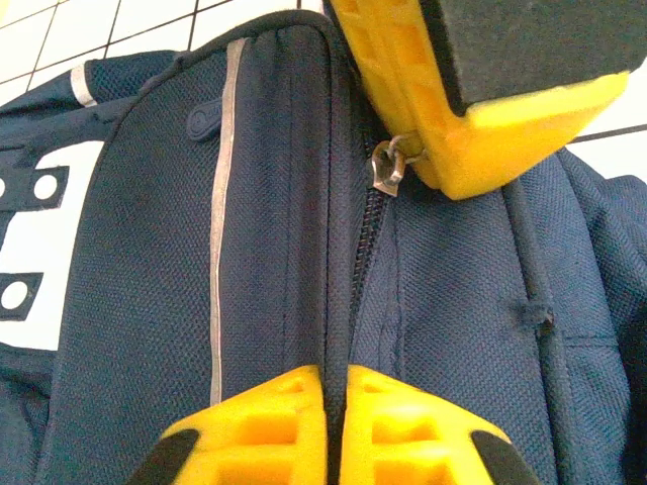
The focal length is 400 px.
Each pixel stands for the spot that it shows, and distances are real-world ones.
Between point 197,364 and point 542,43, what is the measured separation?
4.46 inches

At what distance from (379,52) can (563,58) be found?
3.8 cm

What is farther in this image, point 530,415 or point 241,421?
point 530,415

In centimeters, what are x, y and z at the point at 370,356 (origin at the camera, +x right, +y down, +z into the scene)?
(1.2, 2.8, 10.0)

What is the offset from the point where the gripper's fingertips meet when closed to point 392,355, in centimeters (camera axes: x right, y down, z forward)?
(1.7, -0.5, 1.1)

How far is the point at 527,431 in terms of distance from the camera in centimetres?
9.5

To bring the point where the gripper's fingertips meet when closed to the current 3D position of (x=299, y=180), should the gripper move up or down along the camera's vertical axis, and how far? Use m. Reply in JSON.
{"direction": "up", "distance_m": 0.053}

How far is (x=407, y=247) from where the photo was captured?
0.374ft

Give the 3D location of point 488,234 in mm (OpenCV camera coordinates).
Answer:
(46, -3, 110)

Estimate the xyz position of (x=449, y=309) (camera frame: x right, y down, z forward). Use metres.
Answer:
(0.034, 0.017, 0.106)

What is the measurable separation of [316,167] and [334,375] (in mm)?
55

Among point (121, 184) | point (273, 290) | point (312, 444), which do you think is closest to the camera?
point (312, 444)

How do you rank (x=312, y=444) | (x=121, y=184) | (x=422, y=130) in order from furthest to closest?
(x=121, y=184), (x=422, y=130), (x=312, y=444)

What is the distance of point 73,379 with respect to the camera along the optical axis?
0.14 m

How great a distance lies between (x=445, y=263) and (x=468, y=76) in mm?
59

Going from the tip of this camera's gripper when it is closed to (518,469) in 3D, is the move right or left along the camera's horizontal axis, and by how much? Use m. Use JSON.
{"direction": "right", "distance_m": 0.026}

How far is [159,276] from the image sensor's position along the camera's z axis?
135 mm

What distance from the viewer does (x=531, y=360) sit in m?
0.10

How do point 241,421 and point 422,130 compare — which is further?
point 422,130

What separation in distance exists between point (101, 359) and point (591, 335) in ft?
0.52

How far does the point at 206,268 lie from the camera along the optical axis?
126 millimetres

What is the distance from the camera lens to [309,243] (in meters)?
0.11

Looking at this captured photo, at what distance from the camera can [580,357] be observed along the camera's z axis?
0.11 metres

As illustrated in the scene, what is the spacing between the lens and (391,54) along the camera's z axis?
0.08 metres

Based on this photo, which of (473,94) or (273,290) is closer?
(473,94)

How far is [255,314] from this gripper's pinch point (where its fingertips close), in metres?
0.03

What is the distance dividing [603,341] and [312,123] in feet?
0.35
